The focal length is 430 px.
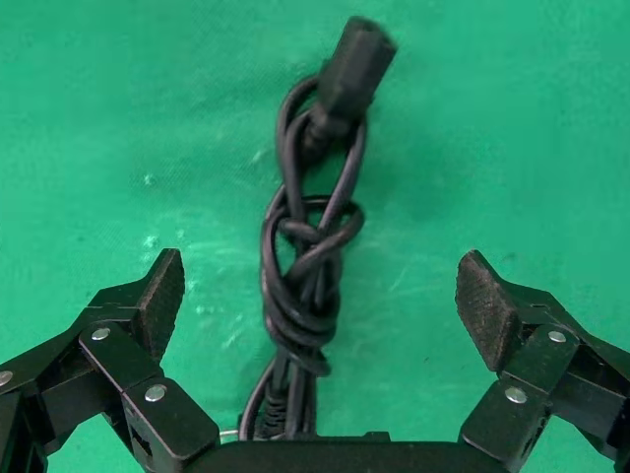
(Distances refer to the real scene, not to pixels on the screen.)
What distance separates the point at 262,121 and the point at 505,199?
0.124 metres

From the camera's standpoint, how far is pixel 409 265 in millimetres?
222

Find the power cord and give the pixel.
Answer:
[310, 277]

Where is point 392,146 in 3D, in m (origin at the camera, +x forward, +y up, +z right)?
(0.207, 0.043, 0.037)

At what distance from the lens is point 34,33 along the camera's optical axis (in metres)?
0.201

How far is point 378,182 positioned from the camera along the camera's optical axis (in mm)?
211

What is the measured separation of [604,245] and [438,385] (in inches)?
4.33

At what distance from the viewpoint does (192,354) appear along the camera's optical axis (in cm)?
23.9

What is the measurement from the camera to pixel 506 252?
219mm

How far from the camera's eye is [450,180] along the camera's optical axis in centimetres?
21.1

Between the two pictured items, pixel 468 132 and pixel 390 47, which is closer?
pixel 390 47

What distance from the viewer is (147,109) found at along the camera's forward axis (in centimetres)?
20.8

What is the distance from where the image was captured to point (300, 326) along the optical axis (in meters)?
0.188

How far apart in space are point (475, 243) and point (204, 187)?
14.0 cm

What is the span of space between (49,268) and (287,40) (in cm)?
17.8

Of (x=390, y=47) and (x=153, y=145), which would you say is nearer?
(x=390, y=47)

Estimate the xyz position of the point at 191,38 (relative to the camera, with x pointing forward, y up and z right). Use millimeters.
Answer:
(199, 93, -58)
